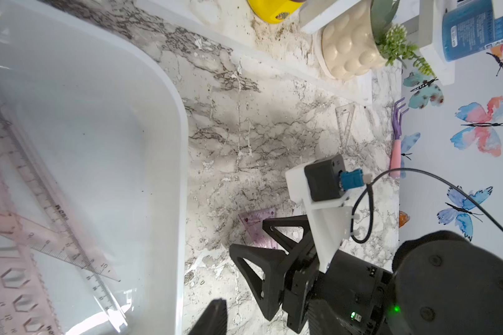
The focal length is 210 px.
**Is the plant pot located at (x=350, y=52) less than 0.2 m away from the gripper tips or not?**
No

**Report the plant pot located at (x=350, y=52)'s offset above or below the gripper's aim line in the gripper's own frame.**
Up 0.121 m

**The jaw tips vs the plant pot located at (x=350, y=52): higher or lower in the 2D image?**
Lower

